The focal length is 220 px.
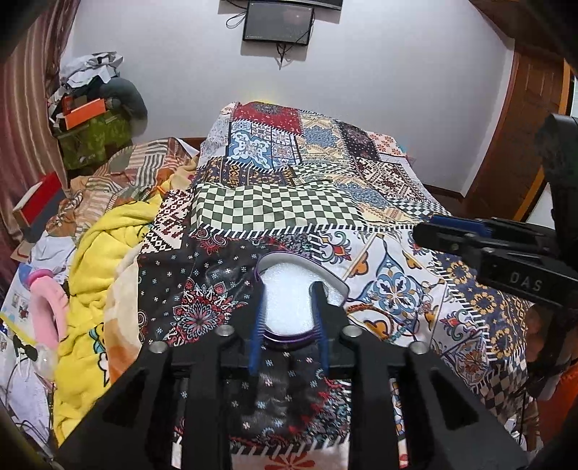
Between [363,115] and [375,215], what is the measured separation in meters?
1.382

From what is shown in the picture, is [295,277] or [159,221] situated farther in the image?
[159,221]

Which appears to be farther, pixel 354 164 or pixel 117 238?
pixel 354 164

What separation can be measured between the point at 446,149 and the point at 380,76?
3.131 feet

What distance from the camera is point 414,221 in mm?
348

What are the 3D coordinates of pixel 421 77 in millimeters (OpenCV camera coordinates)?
(974, -1155, 1130)

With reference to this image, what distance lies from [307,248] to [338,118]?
1.428 metres

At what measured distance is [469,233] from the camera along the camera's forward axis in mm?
111

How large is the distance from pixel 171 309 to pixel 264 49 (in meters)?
1.471

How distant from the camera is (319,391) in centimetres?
15.9

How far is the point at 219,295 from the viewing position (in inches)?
9.02

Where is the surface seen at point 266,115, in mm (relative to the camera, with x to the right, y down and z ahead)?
(-78, -396, 674)

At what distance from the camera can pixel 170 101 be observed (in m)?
1.173

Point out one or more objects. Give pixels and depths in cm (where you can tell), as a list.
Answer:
- purple heart-shaped box (289, 340): 17.6 cm
- patchwork bedspread (274, 209): 31.7 cm
- red box (39, 202)

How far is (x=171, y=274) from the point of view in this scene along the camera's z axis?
0.237 metres

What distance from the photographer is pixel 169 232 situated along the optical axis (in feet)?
0.908

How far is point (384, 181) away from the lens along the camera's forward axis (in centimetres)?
64.2

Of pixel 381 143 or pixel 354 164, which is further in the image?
pixel 381 143
